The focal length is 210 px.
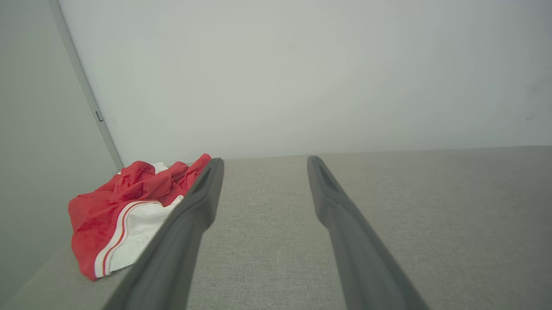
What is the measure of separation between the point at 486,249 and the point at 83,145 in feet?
3.09

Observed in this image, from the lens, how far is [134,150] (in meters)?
0.76

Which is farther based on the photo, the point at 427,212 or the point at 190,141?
the point at 190,141

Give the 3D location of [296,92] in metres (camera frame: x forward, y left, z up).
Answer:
(0.635, -0.065, 0.169)

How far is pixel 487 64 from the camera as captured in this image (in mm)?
567

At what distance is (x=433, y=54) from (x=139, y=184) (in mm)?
766

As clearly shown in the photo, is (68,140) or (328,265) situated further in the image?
(68,140)

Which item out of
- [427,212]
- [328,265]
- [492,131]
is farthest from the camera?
[492,131]

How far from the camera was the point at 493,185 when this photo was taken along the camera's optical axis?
1.105 feet

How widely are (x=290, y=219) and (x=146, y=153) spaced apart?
2.184 feet

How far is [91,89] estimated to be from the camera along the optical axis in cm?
66.2

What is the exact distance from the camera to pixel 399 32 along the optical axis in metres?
0.56

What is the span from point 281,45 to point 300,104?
0.17 m

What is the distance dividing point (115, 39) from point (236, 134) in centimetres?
44.8

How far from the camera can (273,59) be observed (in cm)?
60.2

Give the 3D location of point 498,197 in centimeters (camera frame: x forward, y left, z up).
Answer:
(31.0, -34.8, -7.6)

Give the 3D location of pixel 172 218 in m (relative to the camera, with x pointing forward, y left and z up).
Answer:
(0.073, 0.036, -0.025)

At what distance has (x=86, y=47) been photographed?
1.991 feet

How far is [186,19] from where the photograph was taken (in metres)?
0.57

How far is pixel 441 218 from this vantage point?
283mm

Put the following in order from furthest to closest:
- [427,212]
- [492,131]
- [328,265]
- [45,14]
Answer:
1. [492,131]
2. [45,14]
3. [427,212]
4. [328,265]

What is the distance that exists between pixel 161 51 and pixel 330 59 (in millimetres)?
489

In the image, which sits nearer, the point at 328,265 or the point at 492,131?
the point at 328,265
